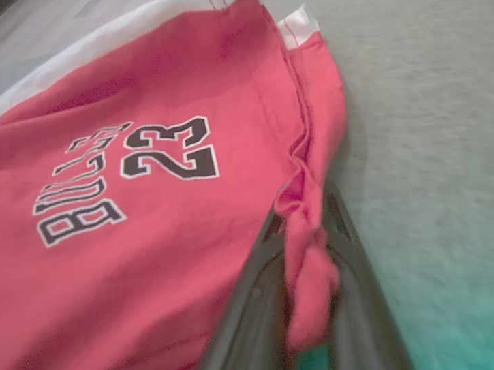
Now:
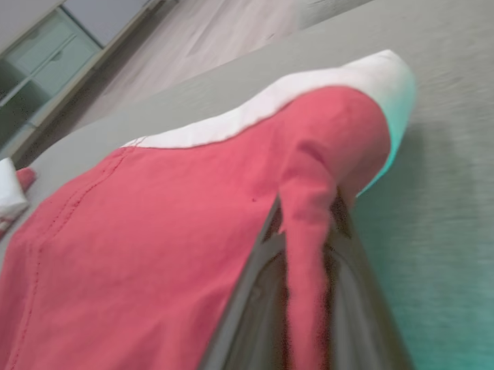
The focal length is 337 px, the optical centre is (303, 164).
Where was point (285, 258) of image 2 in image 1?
moved
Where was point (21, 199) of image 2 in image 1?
out of view
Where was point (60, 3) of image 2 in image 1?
out of view
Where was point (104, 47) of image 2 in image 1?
out of view
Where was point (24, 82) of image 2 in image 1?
out of view
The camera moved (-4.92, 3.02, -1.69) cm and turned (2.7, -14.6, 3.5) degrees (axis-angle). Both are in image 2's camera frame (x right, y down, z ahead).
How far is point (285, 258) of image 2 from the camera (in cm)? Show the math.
In image 1: it moved, so can't triangulate
Estimated depth ≈ 7.3 cm
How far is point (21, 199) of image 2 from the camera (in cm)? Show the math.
In image 1: out of view, so can't triangulate
Estimated depth ≈ 32.1 cm
